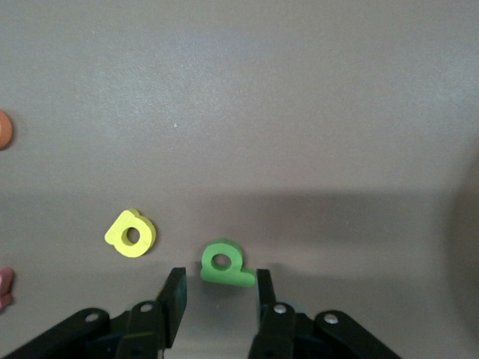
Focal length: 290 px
the green rounded letter at (224, 263) lateral position vs fingertips: right: 0.1 cm
tool-frame up/down offset to the green rounded letter at (224, 263): up: 0.8 cm
approach-axis distance from the fingertips to the green rounded letter at (224, 263): 1.3 cm
